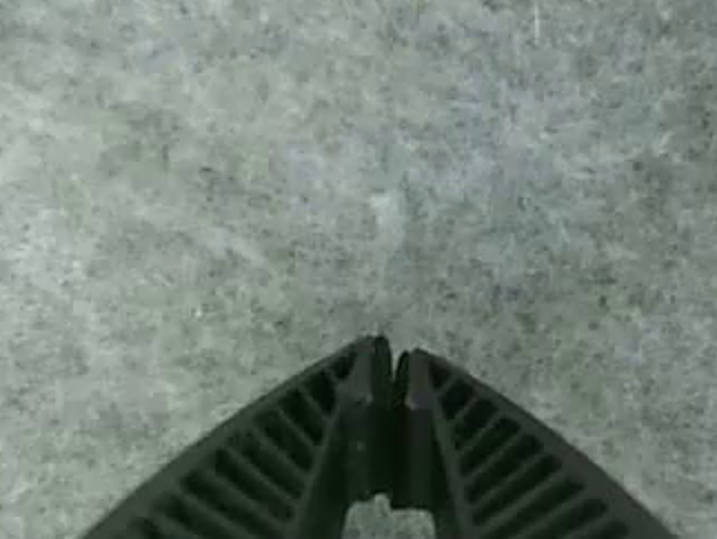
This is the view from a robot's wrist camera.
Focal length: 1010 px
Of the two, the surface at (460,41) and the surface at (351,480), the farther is the surface at (460,41).
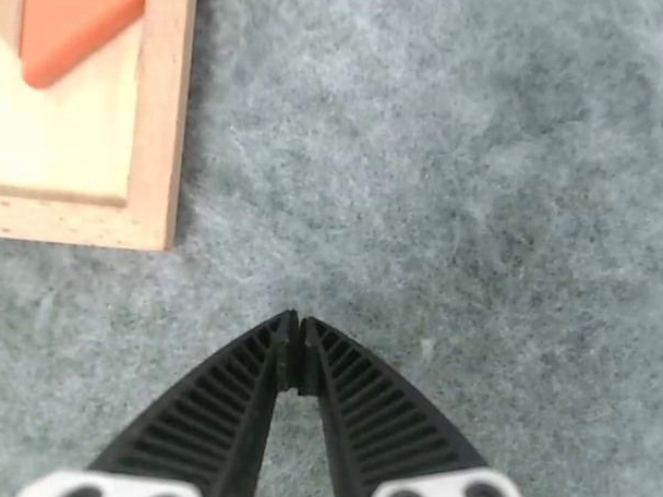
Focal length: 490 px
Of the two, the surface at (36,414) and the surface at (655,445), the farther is the surface at (655,445).
